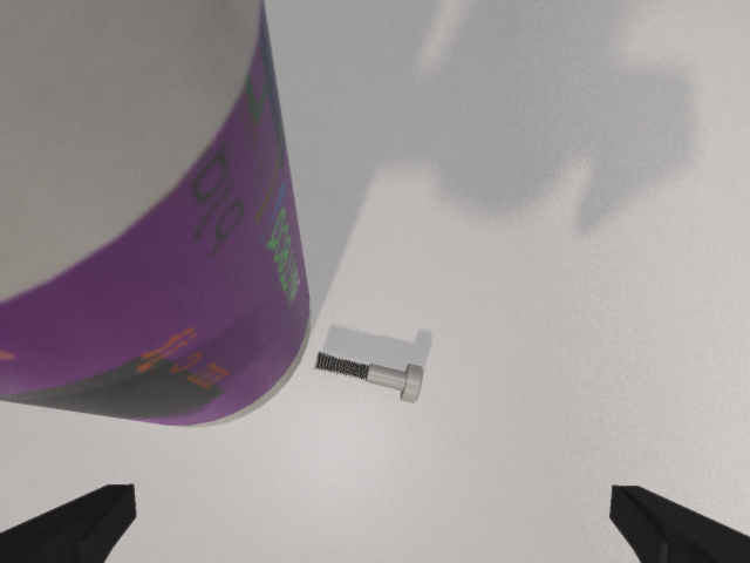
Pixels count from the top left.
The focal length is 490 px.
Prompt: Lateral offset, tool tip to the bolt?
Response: 1mm right

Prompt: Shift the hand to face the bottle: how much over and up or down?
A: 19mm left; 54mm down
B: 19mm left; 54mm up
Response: B

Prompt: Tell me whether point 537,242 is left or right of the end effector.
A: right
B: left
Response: A

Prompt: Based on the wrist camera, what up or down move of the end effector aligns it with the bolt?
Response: 4mm up

